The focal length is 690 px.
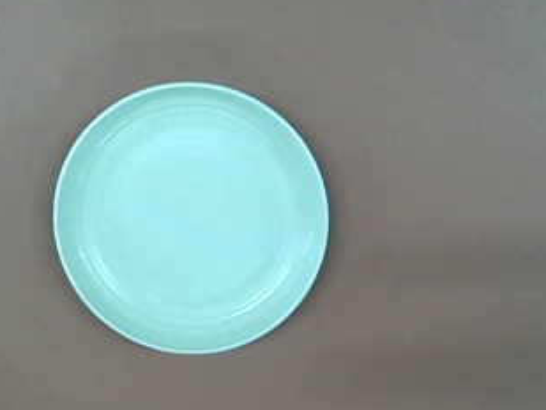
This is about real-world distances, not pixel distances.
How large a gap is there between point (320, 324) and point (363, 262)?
0.059 m

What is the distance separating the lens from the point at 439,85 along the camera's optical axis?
0.514 meters

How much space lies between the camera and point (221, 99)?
0.492 m

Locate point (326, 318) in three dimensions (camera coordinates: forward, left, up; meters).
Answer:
(0.532, -0.041, -0.090)

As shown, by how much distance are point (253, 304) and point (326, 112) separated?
0.500 ft

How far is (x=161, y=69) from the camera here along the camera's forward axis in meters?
0.504

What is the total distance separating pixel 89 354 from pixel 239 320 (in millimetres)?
124

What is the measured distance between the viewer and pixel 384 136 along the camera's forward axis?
517mm

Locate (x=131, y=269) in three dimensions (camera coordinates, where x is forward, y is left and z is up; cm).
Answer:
(51.5, 10.7, -4.9)

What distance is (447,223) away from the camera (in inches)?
20.73

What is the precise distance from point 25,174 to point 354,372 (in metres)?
0.296

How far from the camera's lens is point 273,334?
532 millimetres

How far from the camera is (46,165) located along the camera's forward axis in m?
0.509

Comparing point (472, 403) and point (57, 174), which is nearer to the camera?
point (57, 174)

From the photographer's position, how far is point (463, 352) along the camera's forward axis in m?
0.540

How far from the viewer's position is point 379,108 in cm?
51.4

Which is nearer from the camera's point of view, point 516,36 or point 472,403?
point 516,36

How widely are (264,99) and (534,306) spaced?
26.4 cm

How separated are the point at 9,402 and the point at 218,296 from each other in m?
0.193

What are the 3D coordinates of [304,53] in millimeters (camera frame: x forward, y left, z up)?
(507, -22, 107)

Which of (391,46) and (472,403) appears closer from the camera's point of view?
(391,46)
